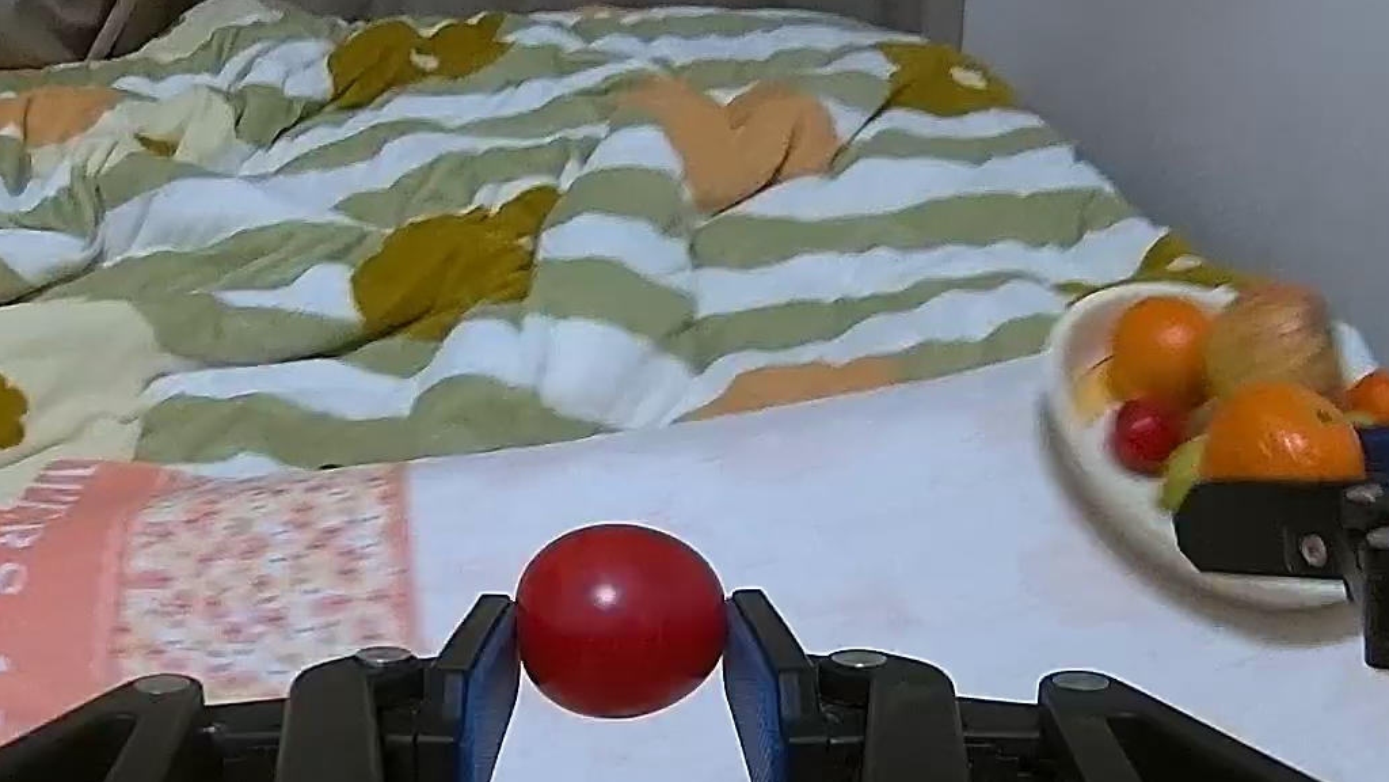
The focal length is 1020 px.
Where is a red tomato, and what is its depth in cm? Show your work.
Location: (623, 610)
Opposite edges: (518, 620), (725, 620)
Apparent size = 725 − 518 = 207 px
Real size ≈ 3.0 cm
Depth = focal length × real size / apparent size = 1020 × 3.0 / 207 = 14.8 cm
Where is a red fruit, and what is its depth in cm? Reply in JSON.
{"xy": [1142, 432], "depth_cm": 38.3}
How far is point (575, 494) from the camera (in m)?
0.385
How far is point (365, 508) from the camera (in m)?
0.374
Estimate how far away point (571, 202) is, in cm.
82.9
